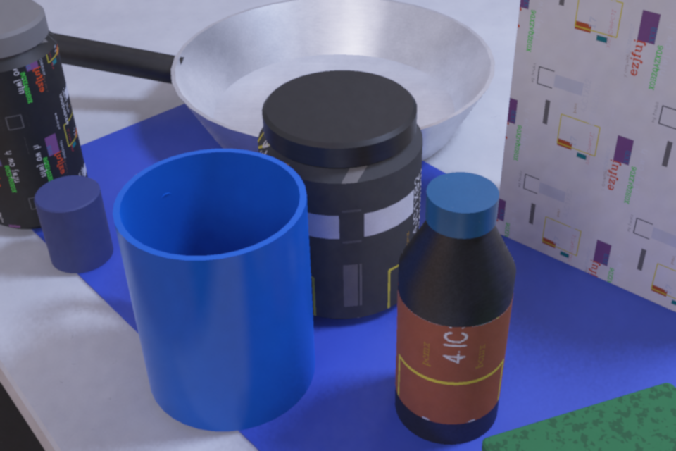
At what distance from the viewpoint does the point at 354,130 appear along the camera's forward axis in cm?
43.1

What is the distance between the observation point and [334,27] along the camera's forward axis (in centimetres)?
74.8

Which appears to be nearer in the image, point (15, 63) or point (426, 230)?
point (426, 230)

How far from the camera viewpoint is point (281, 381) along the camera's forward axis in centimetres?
42.4

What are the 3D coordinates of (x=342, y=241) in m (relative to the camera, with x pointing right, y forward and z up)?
(0.002, 0.451, -0.008)

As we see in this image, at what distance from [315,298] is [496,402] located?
11.5 cm

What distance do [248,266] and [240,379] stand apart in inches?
2.60

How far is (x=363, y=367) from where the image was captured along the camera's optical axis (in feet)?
1.515

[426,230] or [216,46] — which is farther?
[216,46]

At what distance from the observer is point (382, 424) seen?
43.1 cm

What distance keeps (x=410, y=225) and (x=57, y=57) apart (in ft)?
0.779

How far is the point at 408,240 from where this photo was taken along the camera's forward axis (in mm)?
475

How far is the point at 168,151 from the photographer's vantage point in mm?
639

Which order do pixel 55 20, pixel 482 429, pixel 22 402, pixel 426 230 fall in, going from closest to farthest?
pixel 426 230
pixel 482 429
pixel 22 402
pixel 55 20

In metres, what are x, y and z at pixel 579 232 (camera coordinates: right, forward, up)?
(0.140, 0.508, -0.004)

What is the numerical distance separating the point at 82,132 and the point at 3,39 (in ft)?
0.595

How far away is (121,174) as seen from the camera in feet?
2.018
